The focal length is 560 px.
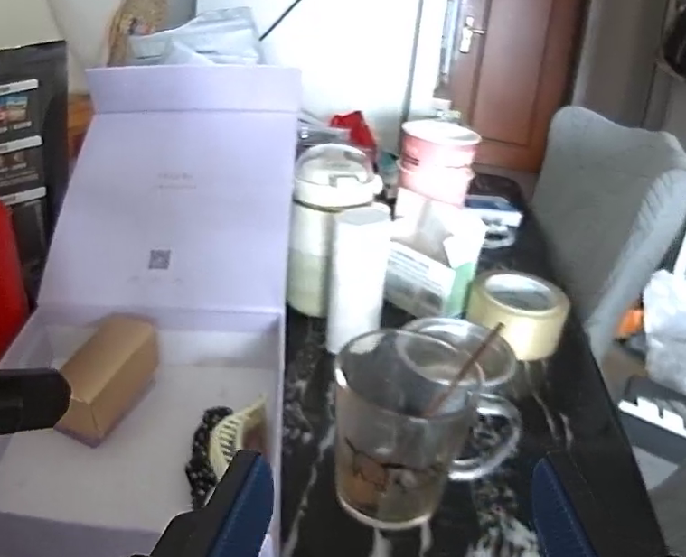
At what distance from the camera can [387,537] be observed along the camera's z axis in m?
0.331

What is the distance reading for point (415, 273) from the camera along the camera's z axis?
55.6cm

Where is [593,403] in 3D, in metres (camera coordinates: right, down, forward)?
(0.229, 0.114, 0.466)

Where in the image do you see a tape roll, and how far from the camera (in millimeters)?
[520, 312], 504 millimeters

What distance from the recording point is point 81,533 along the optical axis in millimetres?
257

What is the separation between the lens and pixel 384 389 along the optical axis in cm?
34.5

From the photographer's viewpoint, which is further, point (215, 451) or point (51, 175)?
point (51, 175)

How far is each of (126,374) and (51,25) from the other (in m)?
0.580

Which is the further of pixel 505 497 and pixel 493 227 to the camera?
pixel 493 227

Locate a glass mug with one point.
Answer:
[398, 439]

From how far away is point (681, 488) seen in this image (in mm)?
485

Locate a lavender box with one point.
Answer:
(99, 538)

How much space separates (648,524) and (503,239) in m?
0.502

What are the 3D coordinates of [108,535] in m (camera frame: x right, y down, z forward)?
(-0.130, 0.135, 0.258)

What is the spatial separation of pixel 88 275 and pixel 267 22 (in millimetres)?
753

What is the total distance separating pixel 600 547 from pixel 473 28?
398.3 cm

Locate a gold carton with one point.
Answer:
(110, 377)

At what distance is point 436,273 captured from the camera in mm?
538

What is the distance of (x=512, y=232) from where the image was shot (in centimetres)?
81.6

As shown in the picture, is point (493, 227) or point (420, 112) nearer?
point (493, 227)

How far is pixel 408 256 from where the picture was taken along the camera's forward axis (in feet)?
1.824
